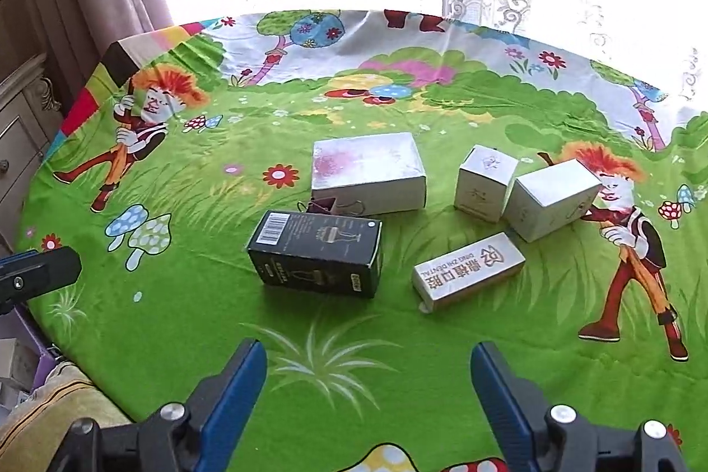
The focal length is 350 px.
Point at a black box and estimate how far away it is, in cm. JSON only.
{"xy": [322, 253], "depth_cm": 20.9}
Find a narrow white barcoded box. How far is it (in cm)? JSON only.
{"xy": [459, 273], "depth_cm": 22.3}
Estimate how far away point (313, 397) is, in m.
0.19
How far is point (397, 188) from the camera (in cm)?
25.9
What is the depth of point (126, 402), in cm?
18.5
